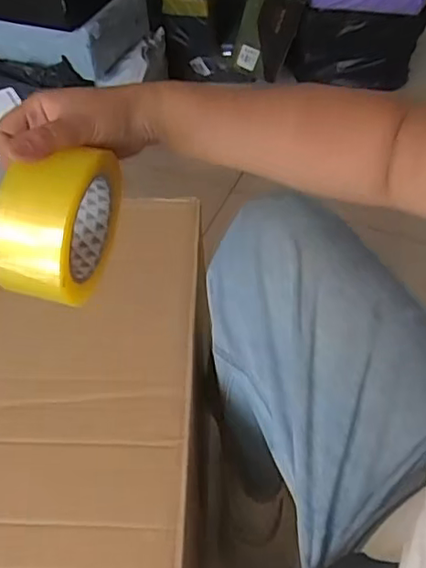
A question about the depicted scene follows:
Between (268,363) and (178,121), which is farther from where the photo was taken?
(268,363)

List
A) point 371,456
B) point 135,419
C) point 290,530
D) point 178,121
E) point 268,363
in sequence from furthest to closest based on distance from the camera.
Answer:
1. point 290,530
2. point 135,419
3. point 268,363
4. point 371,456
5. point 178,121

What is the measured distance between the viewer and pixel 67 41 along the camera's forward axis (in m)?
1.170

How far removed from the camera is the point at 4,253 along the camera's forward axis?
1.265 ft

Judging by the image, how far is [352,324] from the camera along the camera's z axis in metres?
0.506

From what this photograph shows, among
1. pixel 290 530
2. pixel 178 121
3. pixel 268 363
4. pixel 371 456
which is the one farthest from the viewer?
pixel 290 530

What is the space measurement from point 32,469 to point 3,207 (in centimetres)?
31.8

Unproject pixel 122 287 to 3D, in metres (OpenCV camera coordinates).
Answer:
(-0.113, 0.004, 0.724)

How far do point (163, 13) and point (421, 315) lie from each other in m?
1.176

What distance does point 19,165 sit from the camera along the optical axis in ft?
1.175

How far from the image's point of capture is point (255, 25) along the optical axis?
4.504 ft

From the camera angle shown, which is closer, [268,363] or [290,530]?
[268,363]

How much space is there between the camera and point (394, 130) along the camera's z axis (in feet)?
1.420

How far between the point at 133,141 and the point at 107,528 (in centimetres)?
34.8

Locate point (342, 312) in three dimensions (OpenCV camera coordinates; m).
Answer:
(0.112, 0.023, 0.510)

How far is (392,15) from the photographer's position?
133.4 cm

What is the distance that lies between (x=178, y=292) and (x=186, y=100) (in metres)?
0.348

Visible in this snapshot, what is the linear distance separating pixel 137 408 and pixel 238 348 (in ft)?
0.423

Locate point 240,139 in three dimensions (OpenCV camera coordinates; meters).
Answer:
(0.022, -0.112, 0.438)

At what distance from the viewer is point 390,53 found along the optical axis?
1458 mm

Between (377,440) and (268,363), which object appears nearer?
(377,440)

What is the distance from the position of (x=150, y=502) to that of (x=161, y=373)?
140 millimetres

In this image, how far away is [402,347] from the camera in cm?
50.1
